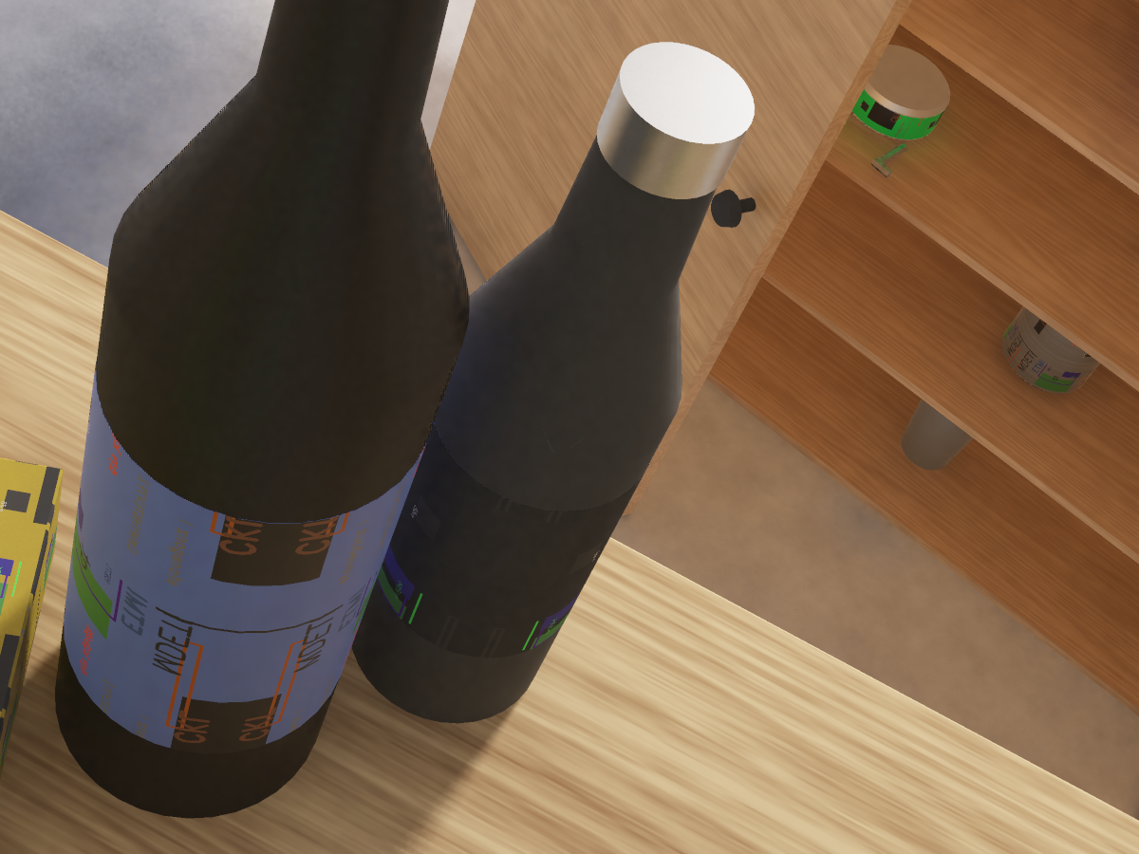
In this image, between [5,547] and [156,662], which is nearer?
[156,662]

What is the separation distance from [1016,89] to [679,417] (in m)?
0.369

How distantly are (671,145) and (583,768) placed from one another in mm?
235

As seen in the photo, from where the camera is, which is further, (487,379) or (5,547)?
(5,547)

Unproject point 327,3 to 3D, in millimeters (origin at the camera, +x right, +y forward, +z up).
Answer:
(-41, 317, 72)

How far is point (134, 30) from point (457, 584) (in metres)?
1.448

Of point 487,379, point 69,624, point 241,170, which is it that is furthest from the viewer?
point 69,624

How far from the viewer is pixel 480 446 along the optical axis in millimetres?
455

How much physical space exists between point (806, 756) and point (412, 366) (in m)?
0.256

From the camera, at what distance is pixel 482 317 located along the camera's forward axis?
448mm

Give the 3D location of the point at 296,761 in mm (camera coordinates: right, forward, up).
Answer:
(-76, 519, -93)

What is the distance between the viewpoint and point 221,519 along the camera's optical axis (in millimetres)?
398

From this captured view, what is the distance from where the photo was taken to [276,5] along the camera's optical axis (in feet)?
1.085

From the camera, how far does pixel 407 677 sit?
53.9 centimetres

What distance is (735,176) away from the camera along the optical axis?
4.482 ft

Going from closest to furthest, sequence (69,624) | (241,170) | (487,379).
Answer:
(241,170)
(487,379)
(69,624)

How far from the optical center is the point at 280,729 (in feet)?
1.593

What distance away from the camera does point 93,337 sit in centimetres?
60.0

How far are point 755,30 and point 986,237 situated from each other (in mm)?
320

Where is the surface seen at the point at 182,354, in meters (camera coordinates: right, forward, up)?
(-0.076, 0.366, 0.014)

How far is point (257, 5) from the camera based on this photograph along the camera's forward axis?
74.44 inches

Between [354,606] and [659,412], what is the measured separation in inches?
3.48
